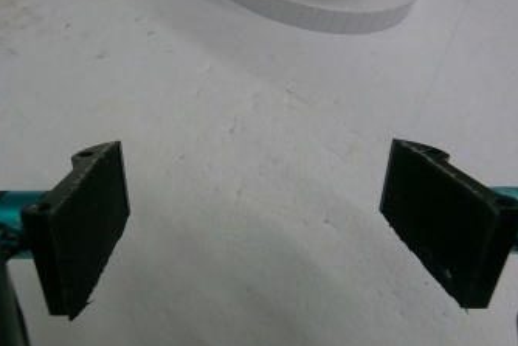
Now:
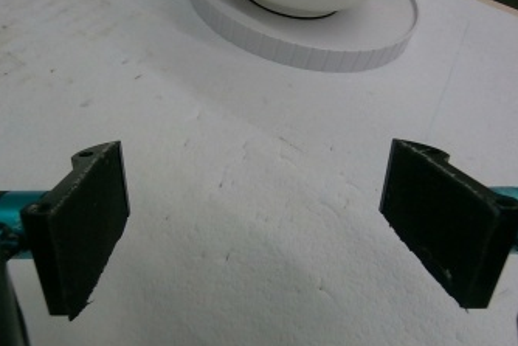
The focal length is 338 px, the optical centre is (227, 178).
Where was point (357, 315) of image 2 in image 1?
[359, 244]
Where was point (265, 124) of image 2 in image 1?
[273, 78]
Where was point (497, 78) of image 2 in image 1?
[497, 43]
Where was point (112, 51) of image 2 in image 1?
[124, 9]
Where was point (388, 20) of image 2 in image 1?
out of view
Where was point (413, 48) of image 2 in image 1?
[416, 14]
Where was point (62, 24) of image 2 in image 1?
out of view
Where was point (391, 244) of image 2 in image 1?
hidden
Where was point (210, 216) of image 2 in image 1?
[222, 156]
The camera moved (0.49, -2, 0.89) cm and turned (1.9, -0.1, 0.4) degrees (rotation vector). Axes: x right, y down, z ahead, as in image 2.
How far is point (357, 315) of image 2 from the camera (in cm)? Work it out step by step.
In image 1: (359, 244)
Lens distortion: small
Corrected for the turn = (359, 244) rotated by (-1.9, 0.1, -0.4) degrees = (361, 255)
Parallax in y = 255 − 315 = -60 px
Pixels from centre = 255 − 178 = 77 px
Depth = (focal length × move down − pixels from centre × move ahead) / parallax = (338 × (-2) − 77 × 0.89) / (-60) = (-676 − 68.53) / (-60) = -744.53 / (-60) = 12.4 cm
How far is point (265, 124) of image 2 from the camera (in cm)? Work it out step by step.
In image 1: (273, 78)
Lens distortion: small
Corrected for the turn = (273, 78) rotated by (-1.9, 0.1, -0.4) degrees = (273, 90)
Parallax in y = 90 − 124 = -34 px
Pixels from centre = 90 − 178 = -88 px
Depth = (focal length × move down − pixels from centre × move ahead) / parallax = (338 × (-2) − (-88) × 0.89) / (-34) = (-676 − (-78.32)) / (-34) = -597.68 / (-34) = 17.6 cm
